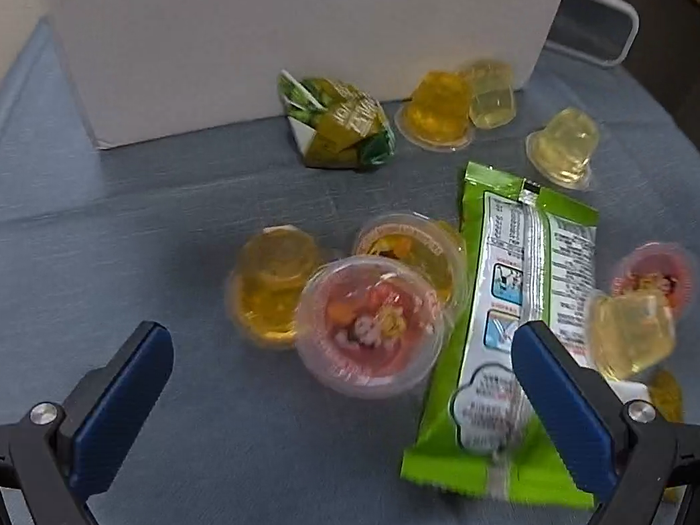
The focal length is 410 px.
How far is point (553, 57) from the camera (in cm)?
31.1
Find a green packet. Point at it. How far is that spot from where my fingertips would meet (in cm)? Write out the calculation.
Where the fingertips would meet: at (344, 312), depth ≈ 13.1 cm
Green packet: at (339, 126), depth ≈ 17.9 cm
Forward = object depth - fingertip depth = 17.9 - 13.1 = 4.8 cm
Right of the fingertips ≈ -0.2 cm
Down from the fingertips ≈ -6.9 cm
Total distance = sqrt(forward^2 + right^2 + down^2) = sqrt(4.8^2 + (-0.2)^2 + (-6.9)^2) = 8.4 cm
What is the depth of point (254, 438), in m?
0.12
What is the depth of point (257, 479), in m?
0.11
